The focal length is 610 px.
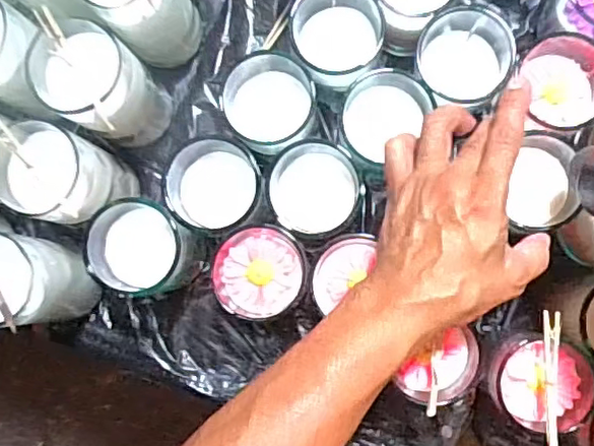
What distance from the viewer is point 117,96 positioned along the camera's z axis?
44.1 centimetres

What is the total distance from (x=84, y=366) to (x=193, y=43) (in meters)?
0.974

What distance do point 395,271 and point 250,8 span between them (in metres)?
0.299

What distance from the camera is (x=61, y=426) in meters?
1.284

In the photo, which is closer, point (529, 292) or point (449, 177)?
point (449, 177)

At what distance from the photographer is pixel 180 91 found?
55.8cm

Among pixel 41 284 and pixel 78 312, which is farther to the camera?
pixel 78 312

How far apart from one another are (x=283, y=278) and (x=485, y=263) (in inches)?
6.44

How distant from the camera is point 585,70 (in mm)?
457

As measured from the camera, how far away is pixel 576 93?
1.490 feet

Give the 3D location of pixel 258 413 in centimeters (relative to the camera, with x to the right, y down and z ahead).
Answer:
(-2.1, 10.7, 33.7)

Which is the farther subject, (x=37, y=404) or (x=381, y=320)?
(x=37, y=404)

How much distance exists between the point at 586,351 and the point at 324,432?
21.0 centimetres

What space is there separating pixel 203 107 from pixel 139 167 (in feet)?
0.258

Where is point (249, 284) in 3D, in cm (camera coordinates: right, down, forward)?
(-3.6, 4.8, 46.4)

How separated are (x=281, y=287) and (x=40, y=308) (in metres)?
0.173

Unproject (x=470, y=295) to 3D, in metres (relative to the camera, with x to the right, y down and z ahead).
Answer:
(0.105, 0.044, 0.360)

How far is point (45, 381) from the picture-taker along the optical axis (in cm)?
126.8

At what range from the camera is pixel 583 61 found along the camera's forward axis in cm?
45.3

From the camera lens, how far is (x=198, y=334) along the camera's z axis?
528 mm

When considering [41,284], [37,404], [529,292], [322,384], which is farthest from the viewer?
[37,404]

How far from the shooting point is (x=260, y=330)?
1.708 feet

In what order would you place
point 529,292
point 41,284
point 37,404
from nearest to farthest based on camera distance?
point 41,284 → point 529,292 → point 37,404
